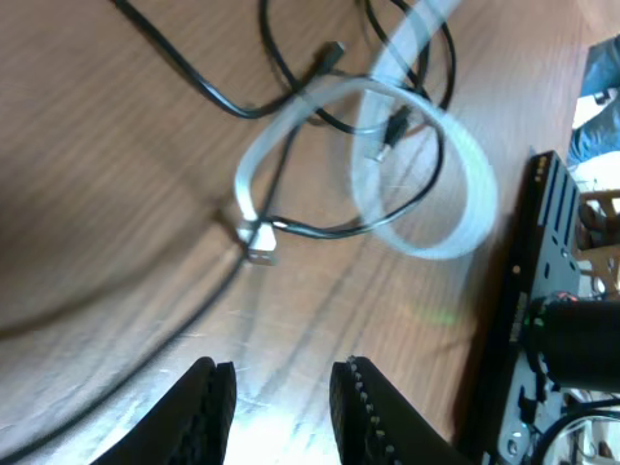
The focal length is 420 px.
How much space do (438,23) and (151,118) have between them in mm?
290

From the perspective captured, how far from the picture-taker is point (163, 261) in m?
0.183

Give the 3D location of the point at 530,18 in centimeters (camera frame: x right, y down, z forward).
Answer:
(26.0, -25.3, 50.9)

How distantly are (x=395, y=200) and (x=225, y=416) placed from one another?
0.737 feet

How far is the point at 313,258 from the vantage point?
9.33 inches

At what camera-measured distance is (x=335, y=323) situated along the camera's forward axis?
23.9 cm

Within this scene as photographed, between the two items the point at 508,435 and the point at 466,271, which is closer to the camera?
the point at 508,435

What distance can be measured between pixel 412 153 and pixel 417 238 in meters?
0.064

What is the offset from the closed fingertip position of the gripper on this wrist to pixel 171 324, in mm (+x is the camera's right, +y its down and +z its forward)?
(-54, 7, 85)

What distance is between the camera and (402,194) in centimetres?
29.8

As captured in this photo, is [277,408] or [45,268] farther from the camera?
[277,408]

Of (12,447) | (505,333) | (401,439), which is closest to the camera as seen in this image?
(401,439)

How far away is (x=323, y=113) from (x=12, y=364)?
0.206 meters

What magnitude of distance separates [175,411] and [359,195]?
0.216 meters

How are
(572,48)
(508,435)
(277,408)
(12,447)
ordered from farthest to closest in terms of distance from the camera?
(572,48)
(508,435)
(277,408)
(12,447)

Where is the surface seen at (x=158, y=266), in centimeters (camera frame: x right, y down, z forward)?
(-6.7, 1.5, 18.1)

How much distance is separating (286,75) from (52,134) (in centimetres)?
13.3

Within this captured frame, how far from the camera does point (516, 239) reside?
381mm

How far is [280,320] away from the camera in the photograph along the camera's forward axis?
21.7 centimetres

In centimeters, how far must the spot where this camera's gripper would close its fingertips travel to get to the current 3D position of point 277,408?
12.4

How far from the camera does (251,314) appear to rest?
0.206 metres

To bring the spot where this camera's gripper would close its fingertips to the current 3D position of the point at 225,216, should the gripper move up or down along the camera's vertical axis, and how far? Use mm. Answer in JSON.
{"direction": "up", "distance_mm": 42}

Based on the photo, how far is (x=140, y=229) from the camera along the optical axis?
0.179 metres

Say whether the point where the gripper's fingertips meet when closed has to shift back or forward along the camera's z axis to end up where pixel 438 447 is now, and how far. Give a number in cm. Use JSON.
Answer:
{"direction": "back", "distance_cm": 3.4}

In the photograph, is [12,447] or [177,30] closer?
[12,447]

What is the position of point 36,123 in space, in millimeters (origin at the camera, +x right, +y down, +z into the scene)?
(-109, -43, 160)

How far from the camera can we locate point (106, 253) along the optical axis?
0.168 meters
